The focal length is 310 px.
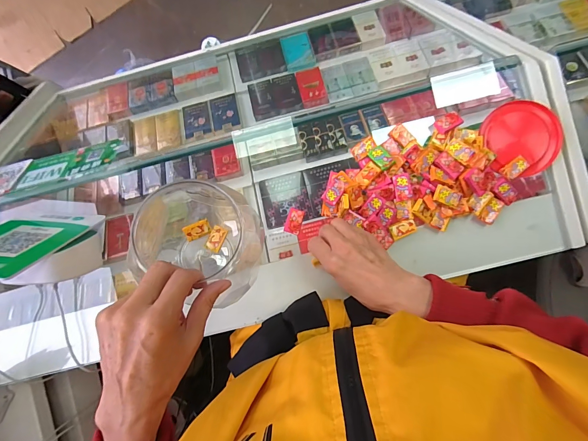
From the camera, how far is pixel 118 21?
1.271m

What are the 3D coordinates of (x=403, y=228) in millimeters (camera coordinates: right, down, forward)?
(152, 11, 422)

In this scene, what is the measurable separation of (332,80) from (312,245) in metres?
0.458

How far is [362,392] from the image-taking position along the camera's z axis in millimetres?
199

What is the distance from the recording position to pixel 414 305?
1.056ft

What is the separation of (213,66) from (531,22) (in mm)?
697

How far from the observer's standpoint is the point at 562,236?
41.9 cm

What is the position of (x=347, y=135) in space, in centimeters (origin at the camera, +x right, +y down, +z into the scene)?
(10.9, -17.2, 62.3)

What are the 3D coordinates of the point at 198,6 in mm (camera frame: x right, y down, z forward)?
(-395, -886, 1264)

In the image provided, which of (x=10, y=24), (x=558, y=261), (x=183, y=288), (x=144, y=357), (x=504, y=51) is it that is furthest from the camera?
(x=10, y=24)

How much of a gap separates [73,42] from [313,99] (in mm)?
1214

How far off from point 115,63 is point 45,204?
2.922ft

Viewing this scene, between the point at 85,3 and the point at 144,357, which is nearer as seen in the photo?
the point at 144,357

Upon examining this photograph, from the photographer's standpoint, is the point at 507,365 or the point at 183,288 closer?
the point at 507,365

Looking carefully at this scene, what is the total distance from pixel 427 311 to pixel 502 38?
0.465 m

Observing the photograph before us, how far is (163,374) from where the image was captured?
0.777 feet

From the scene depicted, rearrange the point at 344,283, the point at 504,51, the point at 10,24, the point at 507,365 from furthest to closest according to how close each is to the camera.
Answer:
1. the point at 10,24
2. the point at 504,51
3. the point at 344,283
4. the point at 507,365

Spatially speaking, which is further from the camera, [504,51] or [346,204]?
[504,51]

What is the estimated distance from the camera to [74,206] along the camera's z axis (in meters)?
0.661

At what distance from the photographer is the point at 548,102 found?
0.416m

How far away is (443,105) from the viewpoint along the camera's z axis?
0.607 metres

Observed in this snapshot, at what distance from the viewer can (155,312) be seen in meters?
0.228

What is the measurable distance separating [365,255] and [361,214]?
87 millimetres
